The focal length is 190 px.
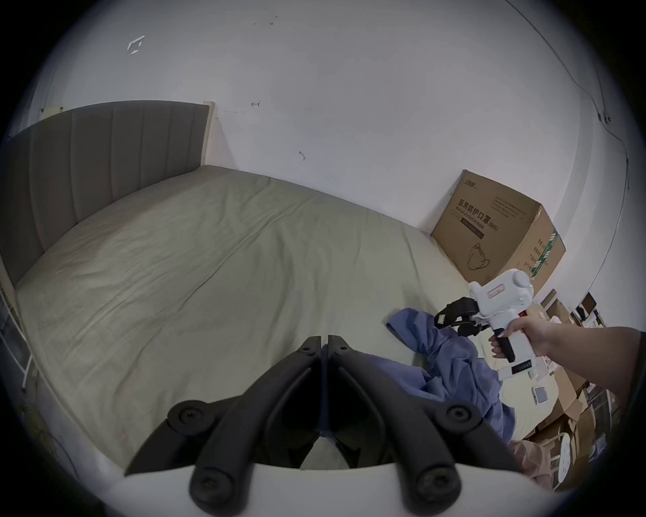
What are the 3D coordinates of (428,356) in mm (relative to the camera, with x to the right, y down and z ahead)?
(206, 191, 306)

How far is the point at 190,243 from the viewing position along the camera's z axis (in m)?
0.369

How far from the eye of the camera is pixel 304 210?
0.705 meters

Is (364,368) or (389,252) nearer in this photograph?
(364,368)

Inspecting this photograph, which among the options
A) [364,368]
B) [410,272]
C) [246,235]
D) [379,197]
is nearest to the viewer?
[364,368]

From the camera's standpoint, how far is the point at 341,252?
1.773ft

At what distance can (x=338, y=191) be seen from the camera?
1.033 metres

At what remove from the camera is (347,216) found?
32.20 inches

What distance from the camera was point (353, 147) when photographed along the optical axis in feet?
2.930

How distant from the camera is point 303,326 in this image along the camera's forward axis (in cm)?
30.6

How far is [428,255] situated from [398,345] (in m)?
0.582

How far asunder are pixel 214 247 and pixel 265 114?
0.844 m

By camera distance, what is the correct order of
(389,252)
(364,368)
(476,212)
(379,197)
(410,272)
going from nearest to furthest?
(364,368) < (410,272) < (389,252) < (476,212) < (379,197)

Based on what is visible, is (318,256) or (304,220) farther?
(304,220)

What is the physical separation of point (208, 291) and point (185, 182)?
631 mm

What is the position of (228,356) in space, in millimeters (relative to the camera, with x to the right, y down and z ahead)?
(-131, 134, 222)

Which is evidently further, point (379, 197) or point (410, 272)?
point (379, 197)

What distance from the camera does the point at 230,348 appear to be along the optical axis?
23.3 cm

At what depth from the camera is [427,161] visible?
89.8 cm

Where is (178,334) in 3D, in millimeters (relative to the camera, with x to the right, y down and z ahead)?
(-210, 110, 213)

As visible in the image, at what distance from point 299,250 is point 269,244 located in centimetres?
7.9

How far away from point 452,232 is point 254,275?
1.075 meters

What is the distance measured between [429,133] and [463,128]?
25.3cm
